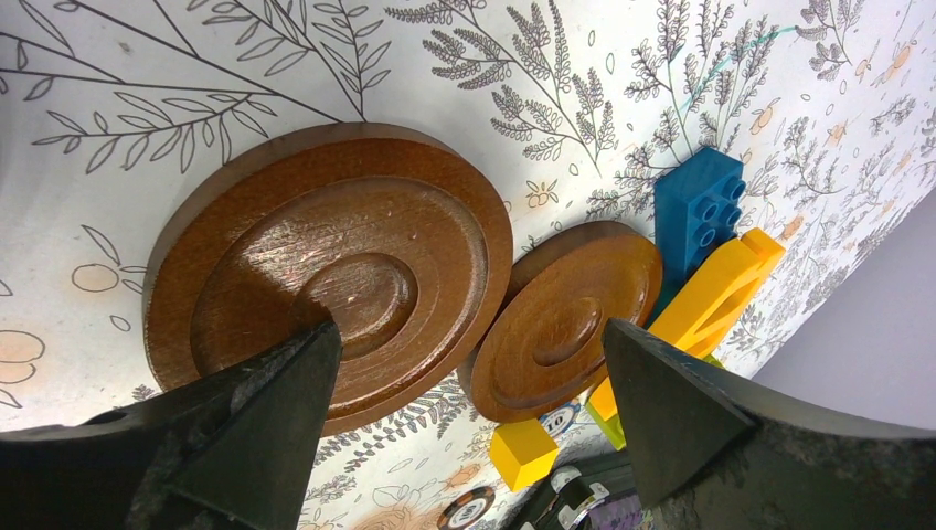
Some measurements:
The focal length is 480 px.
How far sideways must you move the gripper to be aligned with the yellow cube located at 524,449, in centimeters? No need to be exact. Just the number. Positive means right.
3

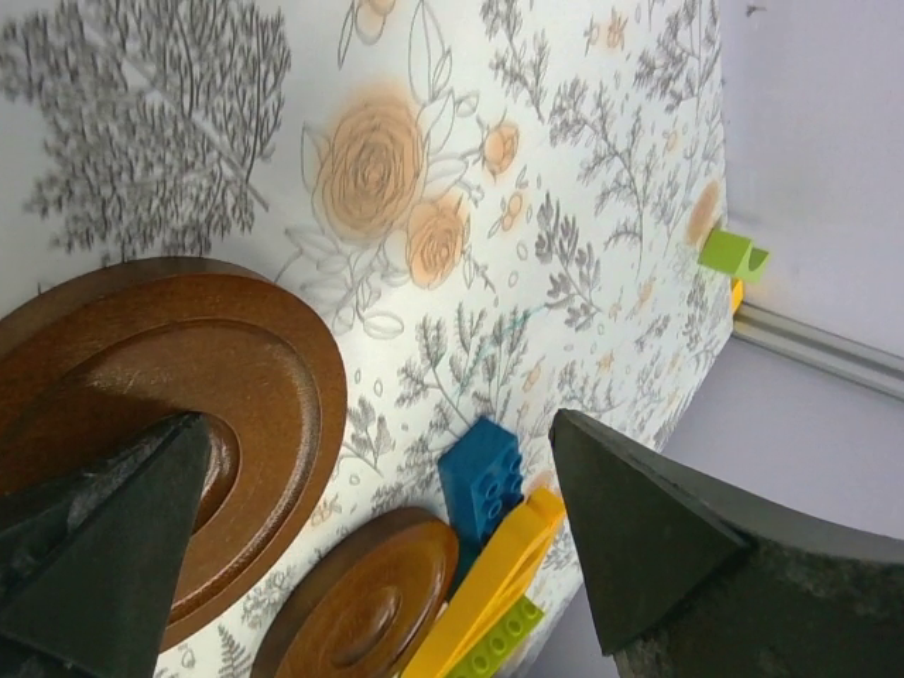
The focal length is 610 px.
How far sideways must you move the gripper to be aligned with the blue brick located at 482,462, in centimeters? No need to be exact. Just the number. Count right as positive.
4

